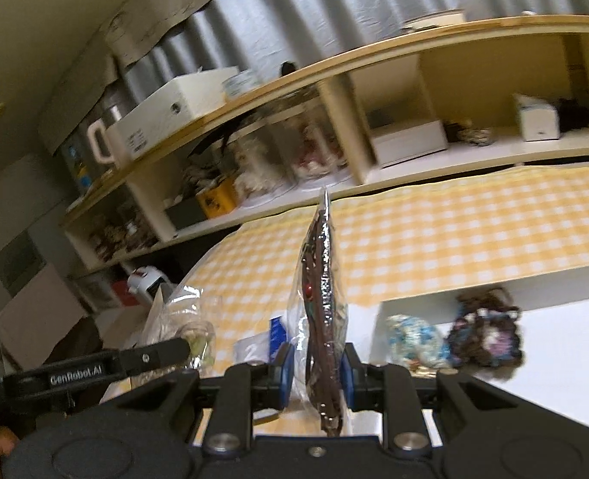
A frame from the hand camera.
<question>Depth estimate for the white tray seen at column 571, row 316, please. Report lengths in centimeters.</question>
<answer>Somewhere near 25.6 cm.</answer>
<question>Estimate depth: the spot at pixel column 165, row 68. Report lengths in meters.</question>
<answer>Roughly 1.028 m from the viewpoint.</answer>
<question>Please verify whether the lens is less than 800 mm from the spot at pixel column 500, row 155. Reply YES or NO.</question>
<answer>YES</answer>
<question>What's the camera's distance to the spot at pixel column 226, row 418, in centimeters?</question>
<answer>The camera is 6.1 cm from the spot at pixel column 226, row 418.</answer>
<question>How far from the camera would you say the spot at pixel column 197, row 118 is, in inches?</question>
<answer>It's roughly 27.8 in from the lens.</answer>
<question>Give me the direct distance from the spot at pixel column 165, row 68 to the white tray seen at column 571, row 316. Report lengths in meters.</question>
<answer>About 1.342 m.</answer>
